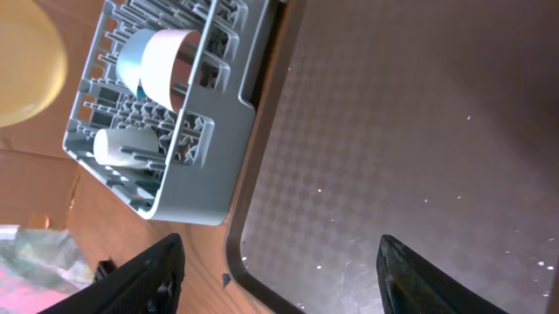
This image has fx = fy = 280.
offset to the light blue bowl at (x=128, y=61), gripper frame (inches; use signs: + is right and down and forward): -9, -1, 15
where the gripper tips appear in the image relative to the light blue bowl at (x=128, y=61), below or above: below
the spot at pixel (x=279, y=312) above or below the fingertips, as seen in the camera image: below
